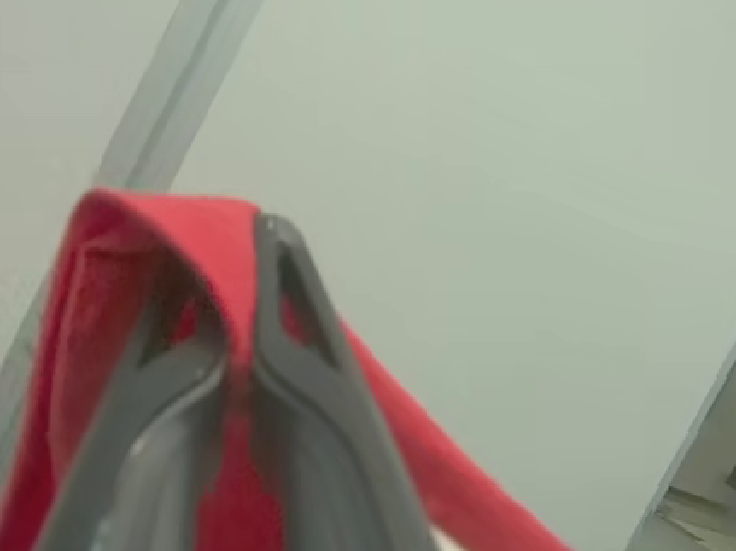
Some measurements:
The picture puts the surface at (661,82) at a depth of 43.4 inches.
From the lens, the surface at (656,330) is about 50.2 inches away.
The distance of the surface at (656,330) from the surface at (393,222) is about 20.7 inches.
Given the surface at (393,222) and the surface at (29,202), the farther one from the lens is the surface at (393,222).
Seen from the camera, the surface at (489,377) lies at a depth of 43.3 inches.
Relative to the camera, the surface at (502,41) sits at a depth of 36.6 inches.
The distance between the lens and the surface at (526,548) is 4.9 inches.
